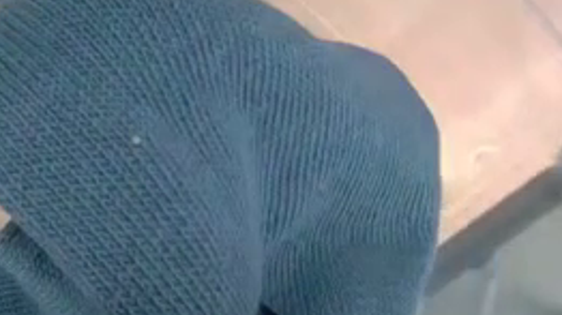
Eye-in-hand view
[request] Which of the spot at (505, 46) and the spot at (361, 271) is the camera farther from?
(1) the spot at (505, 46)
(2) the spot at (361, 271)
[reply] (1) the spot at (505, 46)
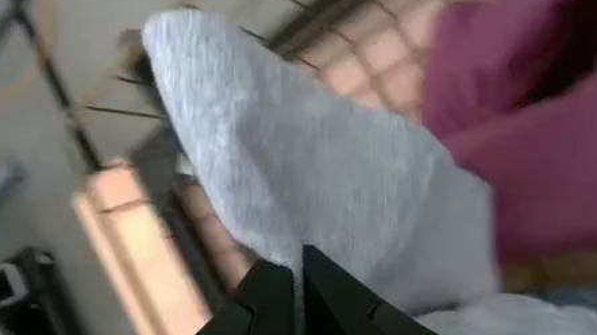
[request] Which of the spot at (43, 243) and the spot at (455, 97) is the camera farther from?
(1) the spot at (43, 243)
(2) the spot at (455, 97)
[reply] (1) the spot at (43, 243)
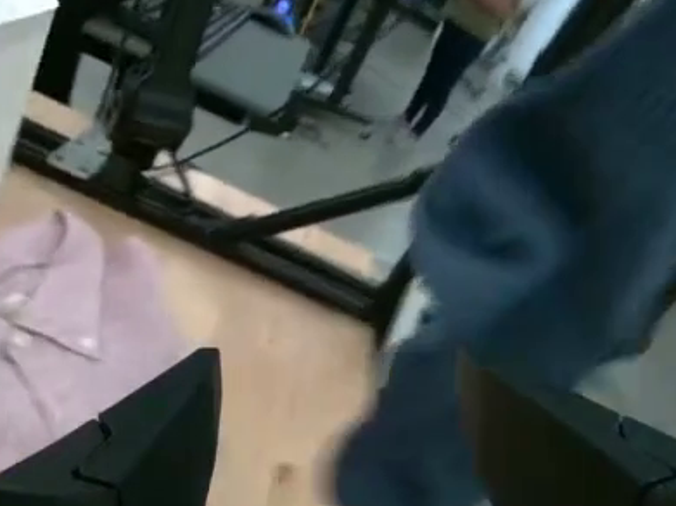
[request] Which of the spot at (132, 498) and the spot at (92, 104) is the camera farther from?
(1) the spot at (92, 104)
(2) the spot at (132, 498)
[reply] (1) the spot at (92, 104)
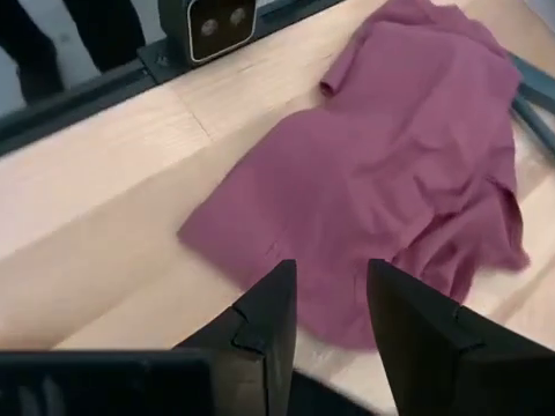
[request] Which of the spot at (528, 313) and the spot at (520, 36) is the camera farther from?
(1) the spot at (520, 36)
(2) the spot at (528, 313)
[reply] (1) the spot at (520, 36)
